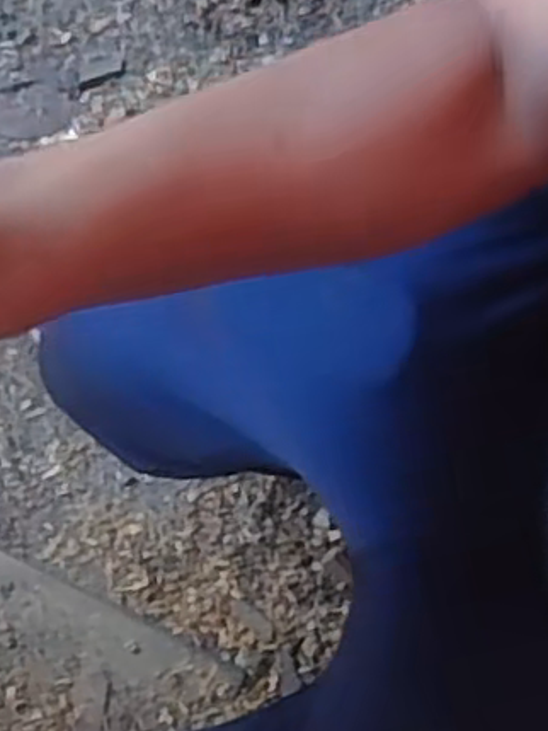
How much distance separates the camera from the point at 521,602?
0.475 m

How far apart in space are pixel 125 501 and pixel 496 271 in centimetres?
43.7

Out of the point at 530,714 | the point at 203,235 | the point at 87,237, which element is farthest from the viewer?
the point at 530,714

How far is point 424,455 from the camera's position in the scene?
51.7 centimetres

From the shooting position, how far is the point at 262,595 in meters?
0.830

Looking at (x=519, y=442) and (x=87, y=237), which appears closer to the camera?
(x=87, y=237)

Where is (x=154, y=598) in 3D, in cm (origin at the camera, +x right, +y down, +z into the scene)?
(-10.1, 19.6, 82.8)

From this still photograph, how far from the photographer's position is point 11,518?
854 millimetres

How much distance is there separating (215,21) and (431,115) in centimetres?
70.9

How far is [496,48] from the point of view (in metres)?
0.366

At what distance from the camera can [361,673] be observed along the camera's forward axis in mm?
459

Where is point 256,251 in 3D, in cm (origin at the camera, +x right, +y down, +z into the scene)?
(-0.6, -3.9, 35.4)

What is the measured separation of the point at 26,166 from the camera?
308 millimetres

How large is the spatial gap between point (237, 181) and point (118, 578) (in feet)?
1.867

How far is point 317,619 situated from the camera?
32.42 inches

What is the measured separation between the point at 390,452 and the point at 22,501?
447 mm

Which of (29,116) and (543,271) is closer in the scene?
(543,271)

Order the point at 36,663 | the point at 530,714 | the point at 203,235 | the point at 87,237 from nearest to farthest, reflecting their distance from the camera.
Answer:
the point at 87,237
the point at 203,235
the point at 530,714
the point at 36,663

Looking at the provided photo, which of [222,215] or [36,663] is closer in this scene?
[222,215]

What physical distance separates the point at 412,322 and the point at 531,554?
0.135m

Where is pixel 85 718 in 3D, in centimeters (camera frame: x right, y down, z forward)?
(-15.1, 28.3, 78.7)

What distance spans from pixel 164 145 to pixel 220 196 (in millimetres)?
23

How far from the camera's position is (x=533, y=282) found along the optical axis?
1.757ft
